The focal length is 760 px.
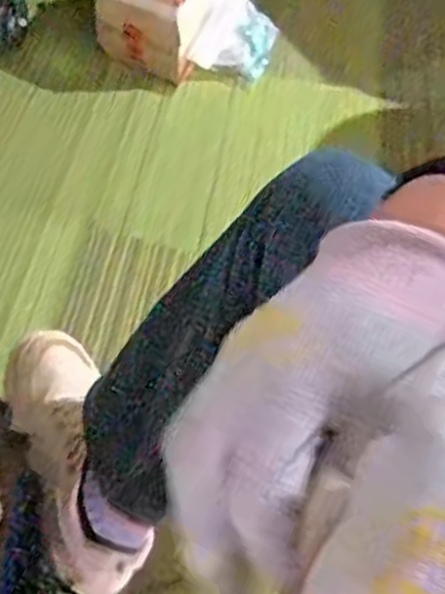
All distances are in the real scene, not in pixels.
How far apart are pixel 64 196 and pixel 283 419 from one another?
1394mm

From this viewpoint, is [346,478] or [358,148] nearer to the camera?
[346,478]

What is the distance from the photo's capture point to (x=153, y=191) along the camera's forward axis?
1527mm

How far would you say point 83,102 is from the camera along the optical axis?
1474 millimetres

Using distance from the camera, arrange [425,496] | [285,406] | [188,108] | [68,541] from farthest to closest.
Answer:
[188,108] > [68,541] > [285,406] > [425,496]

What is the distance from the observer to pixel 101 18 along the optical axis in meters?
1.47

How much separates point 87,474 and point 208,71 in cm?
96.1

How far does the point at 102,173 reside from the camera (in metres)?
1.54

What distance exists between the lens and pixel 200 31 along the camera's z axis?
1421 millimetres

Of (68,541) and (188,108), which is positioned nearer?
(68,541)

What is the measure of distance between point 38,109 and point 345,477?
1.36 metres

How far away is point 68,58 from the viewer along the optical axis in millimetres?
1559

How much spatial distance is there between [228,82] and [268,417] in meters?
1.33

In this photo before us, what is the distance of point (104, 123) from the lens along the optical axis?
1.50m

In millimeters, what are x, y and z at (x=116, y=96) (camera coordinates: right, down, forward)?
(-213, -404, 1470)

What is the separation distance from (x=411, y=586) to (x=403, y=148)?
150.8 centimetres

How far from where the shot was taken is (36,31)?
5.031ft

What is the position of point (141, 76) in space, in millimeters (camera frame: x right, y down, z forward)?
(-168, -460, 1525)

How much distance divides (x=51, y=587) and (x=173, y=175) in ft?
3.01

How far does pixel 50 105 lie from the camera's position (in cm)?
147.1

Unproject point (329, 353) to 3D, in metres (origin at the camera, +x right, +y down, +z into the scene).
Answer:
(0.035, 0.017, 0.257)

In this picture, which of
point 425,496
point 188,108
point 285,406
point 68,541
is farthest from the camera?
point 188,108
